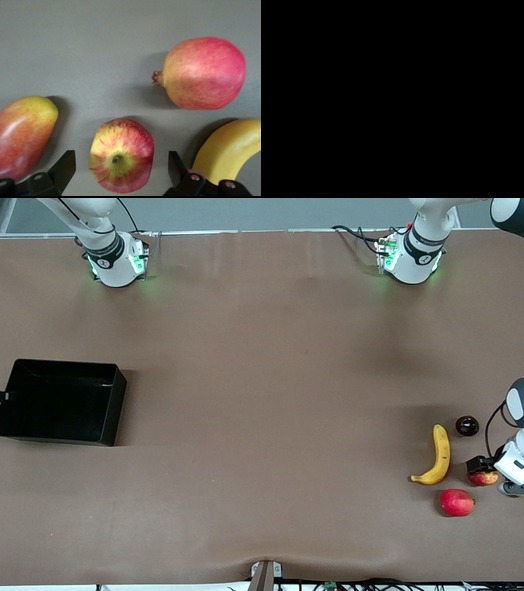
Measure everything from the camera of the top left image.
* **finger-to-apple near (121,154) gap (metres):** 0.022
